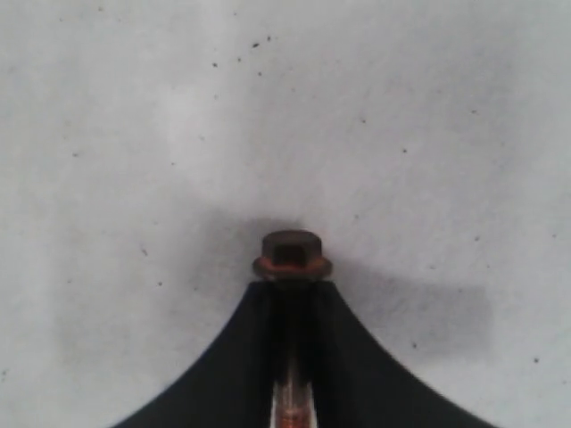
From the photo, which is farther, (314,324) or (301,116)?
(301,116)

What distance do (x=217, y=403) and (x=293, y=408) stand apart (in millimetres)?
50

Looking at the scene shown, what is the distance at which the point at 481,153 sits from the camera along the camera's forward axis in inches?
5.08

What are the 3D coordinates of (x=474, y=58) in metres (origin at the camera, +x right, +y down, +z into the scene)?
(0.054, -0.039, 0.127)

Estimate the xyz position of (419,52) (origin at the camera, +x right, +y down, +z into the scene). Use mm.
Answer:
(38, -41, 126)

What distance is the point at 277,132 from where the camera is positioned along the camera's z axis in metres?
0.128

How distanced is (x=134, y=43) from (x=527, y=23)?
112mm

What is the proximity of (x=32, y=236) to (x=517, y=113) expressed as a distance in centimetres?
14.6

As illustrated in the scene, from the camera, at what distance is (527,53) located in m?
0.127

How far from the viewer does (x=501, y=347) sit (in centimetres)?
13.5

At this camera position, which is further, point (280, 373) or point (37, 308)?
point (37, 308)

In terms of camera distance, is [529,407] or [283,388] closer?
[283,388]

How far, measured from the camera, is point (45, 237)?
13.1cm

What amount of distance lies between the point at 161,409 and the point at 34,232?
0.090 m

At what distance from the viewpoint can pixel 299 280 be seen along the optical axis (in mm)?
107

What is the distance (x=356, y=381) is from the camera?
0.072 metres

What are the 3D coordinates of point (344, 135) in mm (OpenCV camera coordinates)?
(17, -17, 129)

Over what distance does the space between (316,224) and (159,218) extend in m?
0.047

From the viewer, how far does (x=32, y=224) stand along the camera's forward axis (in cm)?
13.1

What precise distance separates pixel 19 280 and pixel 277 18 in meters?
0.108

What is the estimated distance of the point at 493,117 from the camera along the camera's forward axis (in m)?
0.128
